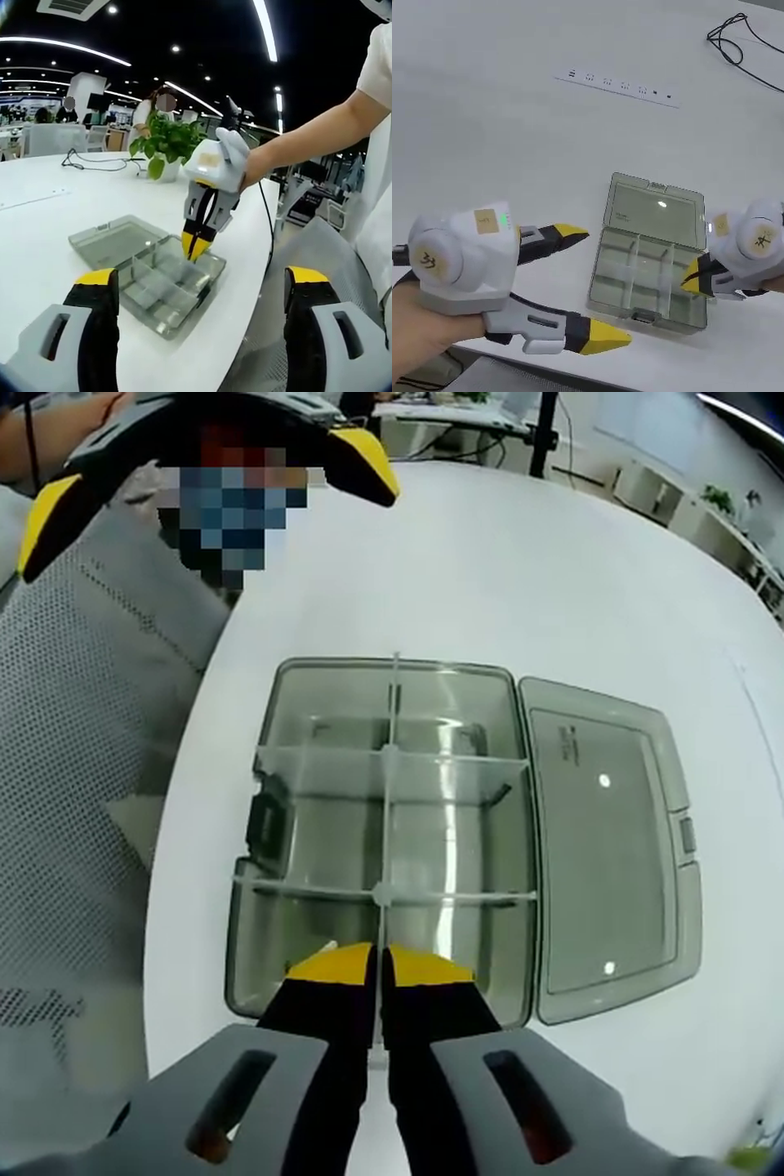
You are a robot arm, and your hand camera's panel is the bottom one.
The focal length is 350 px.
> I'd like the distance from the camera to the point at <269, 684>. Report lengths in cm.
Around 20.9 centimeters
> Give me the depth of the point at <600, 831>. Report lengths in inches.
Around 5.9 inches
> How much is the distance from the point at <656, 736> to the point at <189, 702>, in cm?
Around 32.6 centimeters
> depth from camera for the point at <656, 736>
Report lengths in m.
Around 0.168 meters
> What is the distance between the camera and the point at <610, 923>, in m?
Around 0.134 meters
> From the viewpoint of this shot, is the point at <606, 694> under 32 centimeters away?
Yes
